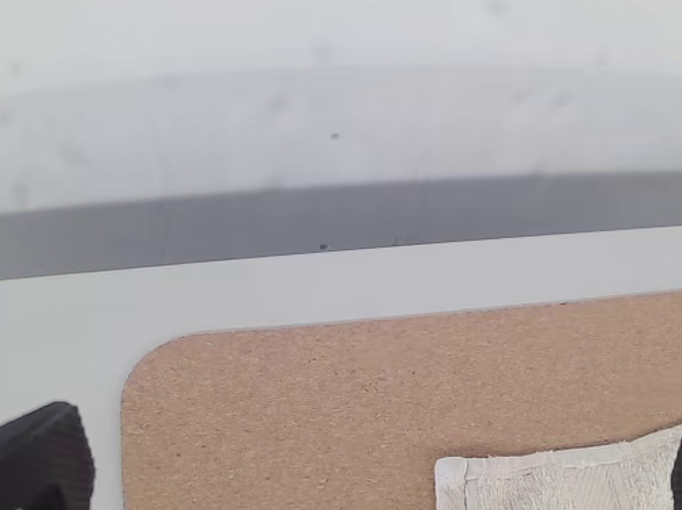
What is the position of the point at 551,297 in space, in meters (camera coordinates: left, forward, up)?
(-0.108, 0.375, -0.021)

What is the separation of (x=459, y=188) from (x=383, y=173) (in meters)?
0.082

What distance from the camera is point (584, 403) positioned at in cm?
33.0

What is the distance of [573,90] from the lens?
2.179 feet

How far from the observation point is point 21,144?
61.7 centimetres

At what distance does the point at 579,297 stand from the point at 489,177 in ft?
1.216

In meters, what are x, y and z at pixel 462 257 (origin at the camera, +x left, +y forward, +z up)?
(-0.063, 0.390, -0.001)

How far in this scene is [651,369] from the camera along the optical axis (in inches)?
13.58

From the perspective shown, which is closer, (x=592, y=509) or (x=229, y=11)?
(x=592, y=509)

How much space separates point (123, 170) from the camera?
65.9 centimetres

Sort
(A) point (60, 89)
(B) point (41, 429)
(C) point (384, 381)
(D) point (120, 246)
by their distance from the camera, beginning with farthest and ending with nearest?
1. (D) point (120, 246)
2. (A) point (60, 89)
3. (C) point (384, 381)
4. (B) point (41, 429)

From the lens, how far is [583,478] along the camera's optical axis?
0.991ft

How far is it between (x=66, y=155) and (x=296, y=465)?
446 mm

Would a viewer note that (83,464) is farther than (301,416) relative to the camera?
No

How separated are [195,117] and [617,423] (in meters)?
0.446

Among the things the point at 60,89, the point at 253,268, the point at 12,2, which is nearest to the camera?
the point at 253,268

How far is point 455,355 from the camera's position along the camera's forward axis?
1.131ft

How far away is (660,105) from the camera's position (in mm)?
689

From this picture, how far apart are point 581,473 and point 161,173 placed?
48.7 cm

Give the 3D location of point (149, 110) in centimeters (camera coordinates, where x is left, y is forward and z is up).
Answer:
(16.7, 61.8, 12.5)

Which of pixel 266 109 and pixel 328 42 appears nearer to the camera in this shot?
pixel 328 42

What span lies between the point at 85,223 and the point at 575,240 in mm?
483

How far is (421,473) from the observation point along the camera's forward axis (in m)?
0.302
